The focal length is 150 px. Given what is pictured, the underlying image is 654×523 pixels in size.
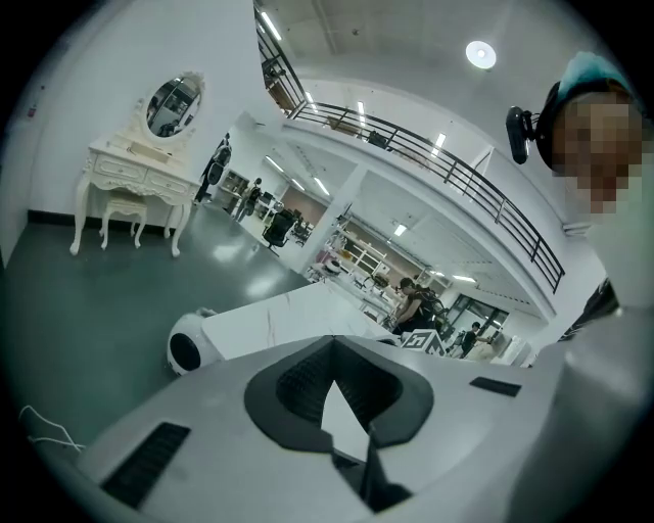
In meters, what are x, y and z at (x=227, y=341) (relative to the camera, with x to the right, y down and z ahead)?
(-0.181, 0.143, 0.224)

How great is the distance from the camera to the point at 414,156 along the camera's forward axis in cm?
254.2

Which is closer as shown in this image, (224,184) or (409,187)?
(409,187)

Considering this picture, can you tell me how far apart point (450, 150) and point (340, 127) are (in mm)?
3741

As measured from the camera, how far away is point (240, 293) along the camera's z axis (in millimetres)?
1439

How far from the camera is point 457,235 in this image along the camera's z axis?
2.743 m

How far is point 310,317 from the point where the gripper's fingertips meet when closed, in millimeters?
396

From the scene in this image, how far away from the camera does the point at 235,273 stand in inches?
66.06

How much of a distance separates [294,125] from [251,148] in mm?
1927

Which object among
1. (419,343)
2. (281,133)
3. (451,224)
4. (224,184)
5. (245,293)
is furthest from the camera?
(224,184)

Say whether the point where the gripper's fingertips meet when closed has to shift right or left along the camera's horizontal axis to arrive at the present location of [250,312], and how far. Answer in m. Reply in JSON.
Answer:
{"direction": "left", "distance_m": 0.195}

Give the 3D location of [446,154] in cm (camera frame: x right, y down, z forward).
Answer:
(227.8, -209.0, 226.4)

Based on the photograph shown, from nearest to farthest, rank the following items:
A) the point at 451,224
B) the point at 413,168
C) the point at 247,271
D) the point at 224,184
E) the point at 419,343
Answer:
the point at 419,343
the point at 247,271
the point at 413,168
the point at 451,224
the point at 224,184

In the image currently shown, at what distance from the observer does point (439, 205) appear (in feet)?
7.279

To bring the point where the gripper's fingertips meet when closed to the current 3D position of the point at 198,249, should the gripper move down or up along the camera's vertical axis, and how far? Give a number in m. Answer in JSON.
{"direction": "up", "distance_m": 0.183}

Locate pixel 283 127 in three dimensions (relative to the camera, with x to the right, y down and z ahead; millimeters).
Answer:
(-1145, -3272, 3004)

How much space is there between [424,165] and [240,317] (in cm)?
343.7

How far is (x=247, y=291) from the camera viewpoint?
5.065 ft

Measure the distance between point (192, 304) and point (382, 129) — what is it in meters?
4.175

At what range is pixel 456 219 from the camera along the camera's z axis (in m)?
2.148

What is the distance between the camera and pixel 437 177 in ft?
7.773

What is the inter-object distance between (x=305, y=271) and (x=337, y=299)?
89.31 inches

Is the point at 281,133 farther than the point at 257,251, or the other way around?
the point at 281,133

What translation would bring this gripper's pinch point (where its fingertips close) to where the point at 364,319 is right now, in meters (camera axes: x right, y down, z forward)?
(0.163, 0.244, 0.634)

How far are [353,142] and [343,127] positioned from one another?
988 mm

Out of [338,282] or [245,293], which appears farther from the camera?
[338,282]

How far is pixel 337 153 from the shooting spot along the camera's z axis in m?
2.677
